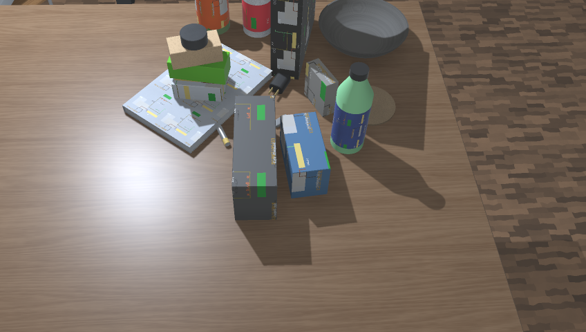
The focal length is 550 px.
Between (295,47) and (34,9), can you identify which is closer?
(295,47)

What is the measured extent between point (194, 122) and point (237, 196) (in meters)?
0.221

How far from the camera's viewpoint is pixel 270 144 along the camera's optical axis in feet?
2.828

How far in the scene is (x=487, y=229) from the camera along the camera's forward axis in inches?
35.22

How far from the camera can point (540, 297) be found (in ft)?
5.711

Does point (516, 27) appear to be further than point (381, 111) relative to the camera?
Yes

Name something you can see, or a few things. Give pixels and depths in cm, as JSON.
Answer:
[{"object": "charger", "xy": [279, 83], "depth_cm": 104.9}, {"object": "box", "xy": [195, 57], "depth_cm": 95.0}]

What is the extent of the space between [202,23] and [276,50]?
0.203 metres

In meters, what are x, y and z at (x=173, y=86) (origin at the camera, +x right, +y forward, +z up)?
(-0.218, 0.996, 0.144)

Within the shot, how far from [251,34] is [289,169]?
0.395m

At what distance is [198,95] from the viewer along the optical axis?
1.010 meters

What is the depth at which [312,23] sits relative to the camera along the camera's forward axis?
1.175 metres

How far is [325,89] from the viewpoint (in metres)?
0.969

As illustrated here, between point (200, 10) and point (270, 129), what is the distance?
37.8 cm

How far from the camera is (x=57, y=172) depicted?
3.060ft

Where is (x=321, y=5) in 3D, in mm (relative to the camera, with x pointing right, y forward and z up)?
(64, 1228, 358)

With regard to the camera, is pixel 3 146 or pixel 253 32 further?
pixel 253 32

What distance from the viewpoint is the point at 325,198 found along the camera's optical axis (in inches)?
36.19
